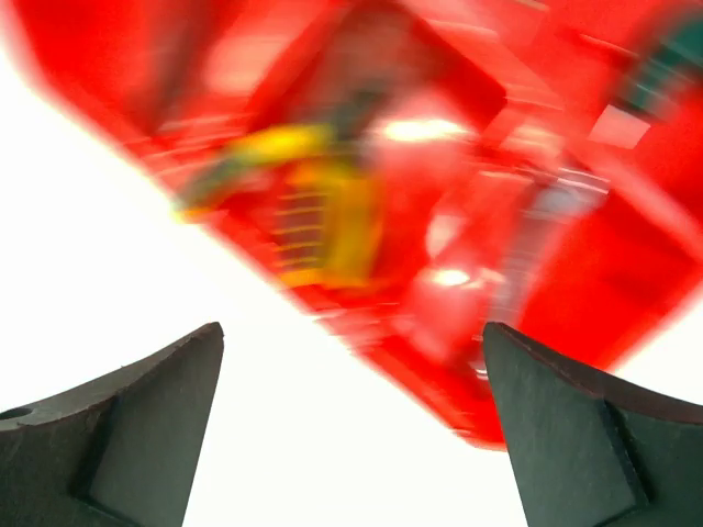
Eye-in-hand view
Which horizontal direction in the frame should the gripper slide to line up with the pliers at pixel (330, 209)?
left
Name the horizontal direction in the image that the tray at pixel (460, 363) should be moved to align with the gripper.
left
Picture-wise, does getting the pliers at pixel (330, 209) to the tray at pixel (460, 363) require moving it down or up?
down
